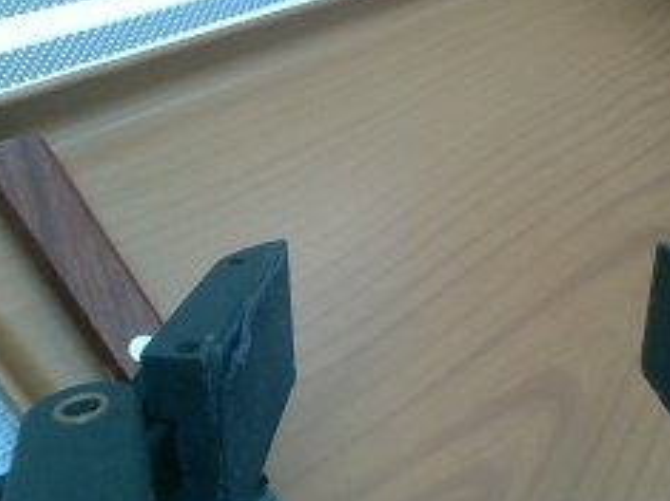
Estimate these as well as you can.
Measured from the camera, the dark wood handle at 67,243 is 14 cm away.
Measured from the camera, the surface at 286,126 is 19 cm away.
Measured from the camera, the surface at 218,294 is 9 cm away.
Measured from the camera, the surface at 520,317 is 18 cm away.
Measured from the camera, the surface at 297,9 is 21 cm away.
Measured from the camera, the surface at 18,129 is 16 cm away.
